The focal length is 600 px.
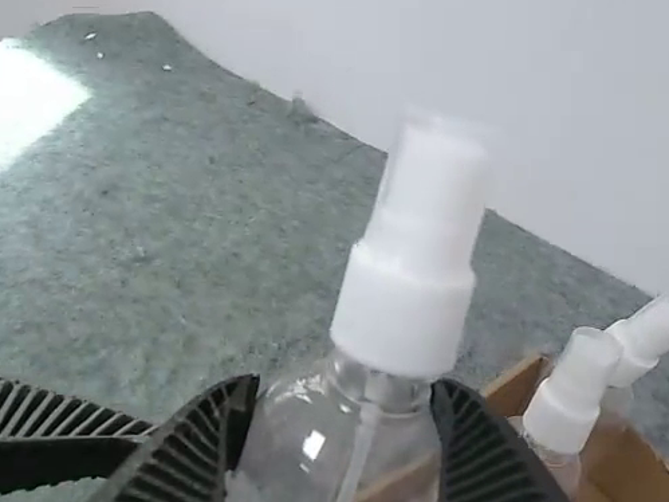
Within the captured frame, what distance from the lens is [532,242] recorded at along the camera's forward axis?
1.665 ft

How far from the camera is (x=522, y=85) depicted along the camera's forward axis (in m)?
0.465

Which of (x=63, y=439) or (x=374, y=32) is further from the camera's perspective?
(x=374, y=32)

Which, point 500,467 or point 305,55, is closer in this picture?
point 500,467

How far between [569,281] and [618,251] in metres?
0.050

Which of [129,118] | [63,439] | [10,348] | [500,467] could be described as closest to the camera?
[500,467]

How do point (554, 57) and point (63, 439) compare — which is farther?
point (554, 57)

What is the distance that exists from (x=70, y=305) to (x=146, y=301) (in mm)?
43

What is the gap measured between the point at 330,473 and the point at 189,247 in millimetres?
323

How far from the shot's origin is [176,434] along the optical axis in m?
0.104

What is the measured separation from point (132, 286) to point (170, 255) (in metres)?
0.035

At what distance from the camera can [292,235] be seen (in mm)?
455

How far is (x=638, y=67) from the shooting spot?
1.308ft

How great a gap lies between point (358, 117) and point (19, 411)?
478 mm

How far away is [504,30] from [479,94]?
0.058 metres

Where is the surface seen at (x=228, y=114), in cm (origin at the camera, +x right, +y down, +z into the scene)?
(-9.3, -12.0, 54.4)

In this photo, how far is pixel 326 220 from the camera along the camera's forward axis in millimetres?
475

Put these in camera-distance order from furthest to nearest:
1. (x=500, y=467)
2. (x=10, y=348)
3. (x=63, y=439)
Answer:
(x=10, y=348)
(x=63, y=439)
(x=500, y=467)

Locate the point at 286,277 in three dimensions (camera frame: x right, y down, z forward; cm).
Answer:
(-3.3, 1.8, 42.1)

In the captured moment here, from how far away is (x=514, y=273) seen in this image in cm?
47.8

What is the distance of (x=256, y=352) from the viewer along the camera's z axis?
0.365 m

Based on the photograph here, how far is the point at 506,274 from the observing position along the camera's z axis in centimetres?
47.6

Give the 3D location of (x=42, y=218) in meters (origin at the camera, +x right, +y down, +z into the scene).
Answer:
(-0.195, -0.022, 0.418)
